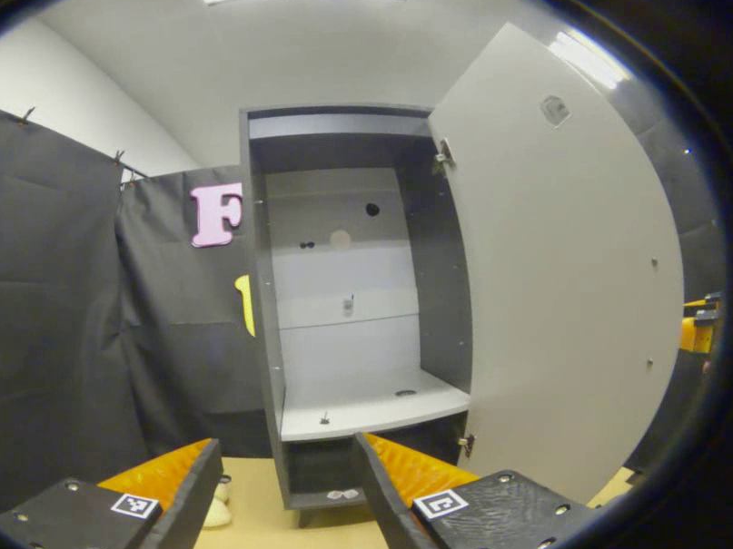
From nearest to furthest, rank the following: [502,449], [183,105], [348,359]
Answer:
[502,449] < [348,359] < [183,105]

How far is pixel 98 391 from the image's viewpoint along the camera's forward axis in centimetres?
55.0

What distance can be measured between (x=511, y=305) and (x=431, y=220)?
0.288 m

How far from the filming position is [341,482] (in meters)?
0.457

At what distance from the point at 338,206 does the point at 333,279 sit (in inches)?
7.84

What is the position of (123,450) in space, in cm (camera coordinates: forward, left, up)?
(54.9, 77.6, -70.2)

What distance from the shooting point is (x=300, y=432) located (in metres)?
0.385

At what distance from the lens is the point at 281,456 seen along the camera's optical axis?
13.80 inches

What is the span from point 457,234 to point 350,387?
1.397 ft

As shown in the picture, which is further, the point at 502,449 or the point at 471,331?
the point at 471,331

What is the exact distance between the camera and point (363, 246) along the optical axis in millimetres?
691

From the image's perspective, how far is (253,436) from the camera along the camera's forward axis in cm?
82.9

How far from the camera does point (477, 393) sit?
1.462 feet

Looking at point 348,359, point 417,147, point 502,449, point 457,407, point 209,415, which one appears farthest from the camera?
point 209,415

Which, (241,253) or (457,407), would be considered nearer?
(457,407)

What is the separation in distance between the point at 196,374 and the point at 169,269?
447 mm

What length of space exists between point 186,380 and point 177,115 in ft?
7.141

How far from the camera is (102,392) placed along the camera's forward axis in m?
0.563

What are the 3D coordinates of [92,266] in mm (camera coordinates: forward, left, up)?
(643, 893, 48)

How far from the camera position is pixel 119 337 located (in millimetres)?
702

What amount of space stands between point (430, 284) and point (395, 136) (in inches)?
14.02

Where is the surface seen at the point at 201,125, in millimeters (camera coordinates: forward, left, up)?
(1835, 1260, 1461)

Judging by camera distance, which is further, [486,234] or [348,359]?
[348,359]
